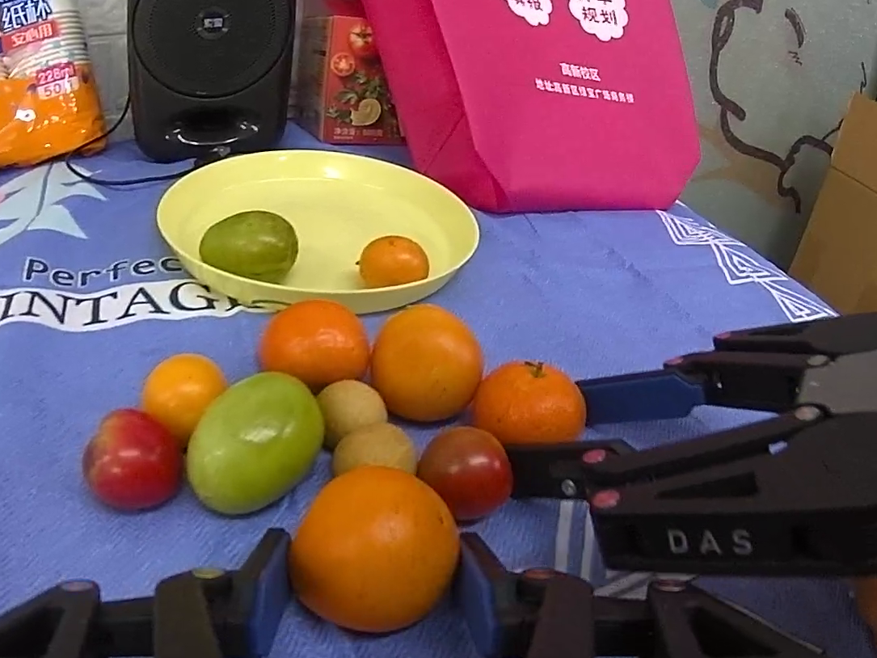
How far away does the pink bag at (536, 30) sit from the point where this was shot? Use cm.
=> 39.9cm
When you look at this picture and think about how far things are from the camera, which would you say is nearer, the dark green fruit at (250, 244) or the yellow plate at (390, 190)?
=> the dark green fruit
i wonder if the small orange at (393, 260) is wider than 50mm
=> nope
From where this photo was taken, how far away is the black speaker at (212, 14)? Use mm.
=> 360mm
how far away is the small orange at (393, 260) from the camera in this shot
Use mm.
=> 282mm
